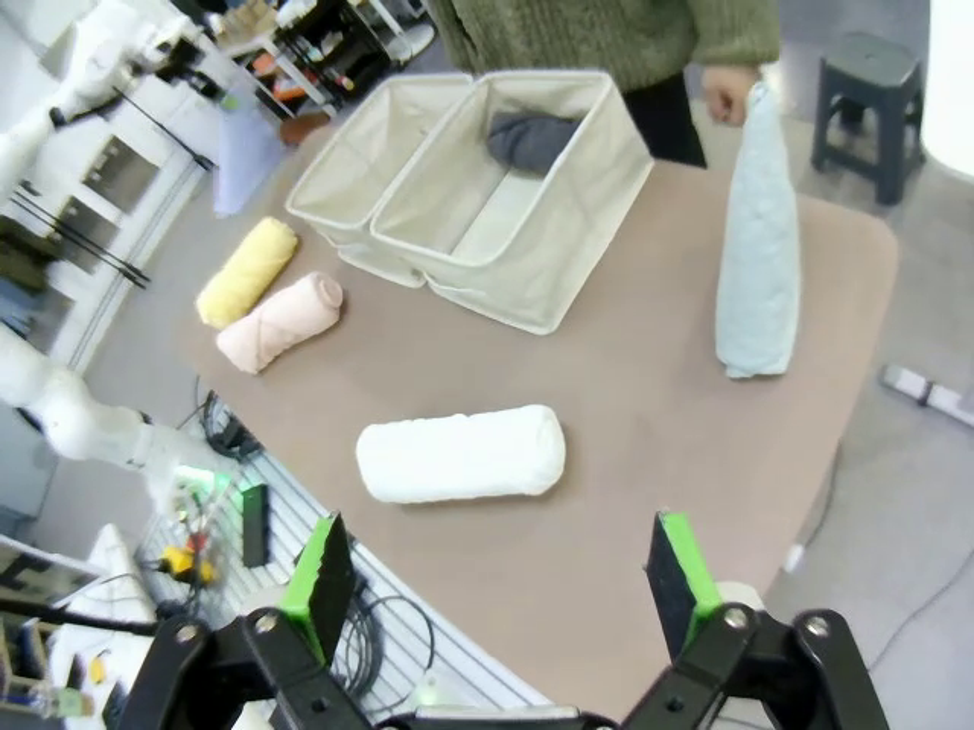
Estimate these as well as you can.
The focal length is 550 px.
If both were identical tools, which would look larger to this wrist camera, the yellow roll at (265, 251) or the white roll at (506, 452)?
the white roll

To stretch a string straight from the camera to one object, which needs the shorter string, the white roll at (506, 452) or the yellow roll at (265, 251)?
the white roll

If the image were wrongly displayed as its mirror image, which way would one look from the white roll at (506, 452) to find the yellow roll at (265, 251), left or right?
right

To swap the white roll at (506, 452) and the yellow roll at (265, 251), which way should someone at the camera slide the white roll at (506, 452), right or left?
left

